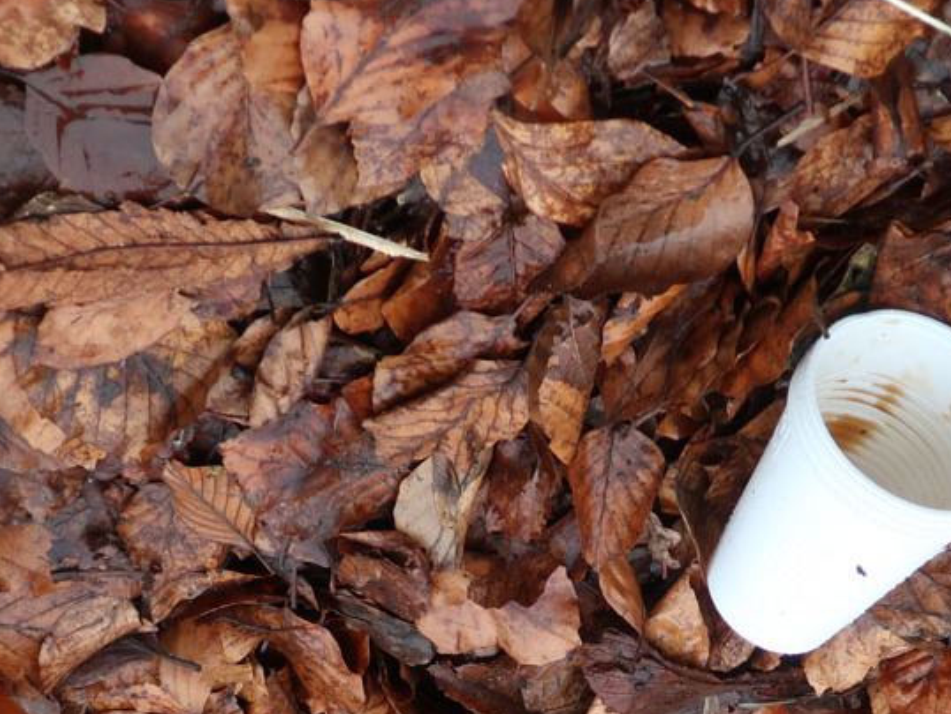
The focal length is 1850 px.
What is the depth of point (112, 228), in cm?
51.3
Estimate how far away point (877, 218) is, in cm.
55.3
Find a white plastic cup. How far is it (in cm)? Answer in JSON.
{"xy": [867, 478], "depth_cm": 50.8}
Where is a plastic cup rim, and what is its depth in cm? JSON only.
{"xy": [859, 476], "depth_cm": 49.7}
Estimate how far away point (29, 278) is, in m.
0.517
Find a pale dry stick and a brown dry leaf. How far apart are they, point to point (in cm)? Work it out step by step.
Pale dry stick: at (347, 232), depth ≈ 52.4 cm
Brown dry leaf: at (131, 274), depth ≈ 51.9 cm
Gap in the image plane ≈ 6.2 cm
Depth gap = 52.4 - 51.9 = 0.5 cm
Total distance = √(gap in the image plane² + depth gap²) = √(6.2² + 0.5²) = 6.2 cm
